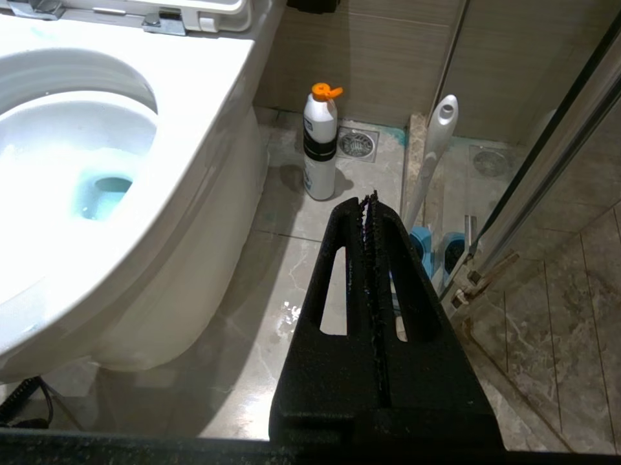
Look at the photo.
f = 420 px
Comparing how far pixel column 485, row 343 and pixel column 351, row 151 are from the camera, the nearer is pixel column 485, row 343.
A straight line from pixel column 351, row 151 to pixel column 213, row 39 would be 514 mm long.
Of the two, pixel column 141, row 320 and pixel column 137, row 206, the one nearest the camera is pixel column 137, row 206.
